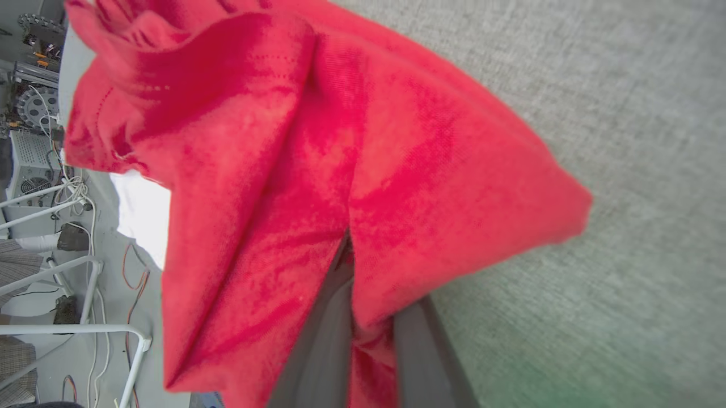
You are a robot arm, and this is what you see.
Please tell me the depth of point 201,309 as seen from the camera.
(A) 20.5 centimetres
(B) 42.5 centimetres
(C) 88.1 centimetres
(D) 9.9 centimetres
Answer:
D
Checking: how far is point 320,201 from my camera right now?
(A) 4.6 centimetres
(B) 6.8 centimetres
(C) 10.0 centimetres
Answer:
C
Find the depth of point 554,213.
(A) 6.8 centimetres
(B) 4.1 centimetres
Answer:
A
Give the 3D distance separating point 201,309 and point 233,254.
(A) 1.1 centimetres
(B) 0.5 centimetres
(C) 2.3 centimetres
Answer:
C
